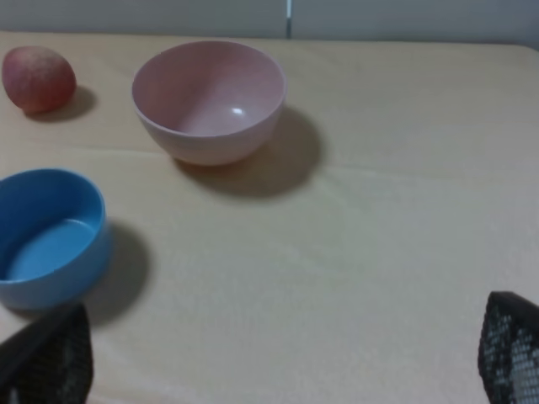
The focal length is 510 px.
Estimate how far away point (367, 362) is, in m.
0.386
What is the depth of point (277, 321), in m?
0.409
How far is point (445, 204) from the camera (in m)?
0.488
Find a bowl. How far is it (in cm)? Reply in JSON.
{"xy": [208, 101], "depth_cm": 56.5}
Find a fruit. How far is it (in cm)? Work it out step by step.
Location: (38, 77)
Endpoints: (30, 46), (47, 112)
Size in pixels = sqrt((47 - 30)**2 + (112 - 46)**2) = 68 px
True size ~ 6.9 cm
Distance from the camera = focal length * true size / size in pixels = 510 * 6.9 / 68 = 51.8 cm
